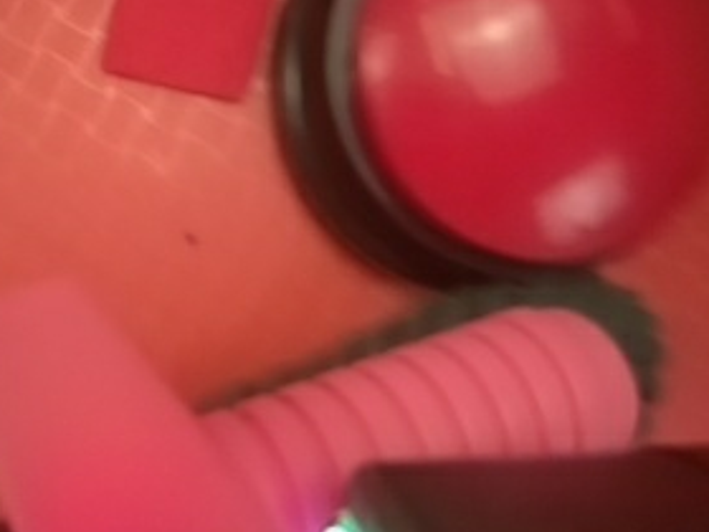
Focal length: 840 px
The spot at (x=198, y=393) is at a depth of 17 cm.
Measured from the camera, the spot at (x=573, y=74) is 15 cm away.
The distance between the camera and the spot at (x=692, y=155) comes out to 16 cm.
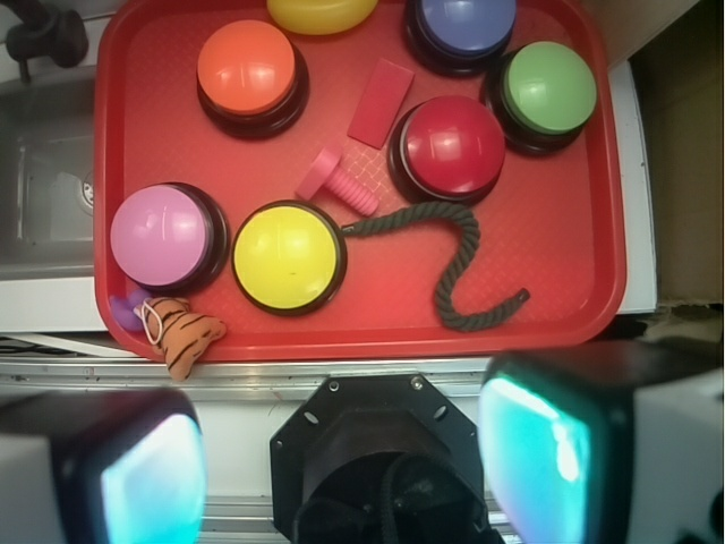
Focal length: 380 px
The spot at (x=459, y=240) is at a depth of 29 cm.
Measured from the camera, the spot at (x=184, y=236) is 26 cm away.
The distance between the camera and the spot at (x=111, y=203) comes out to 28 cm.
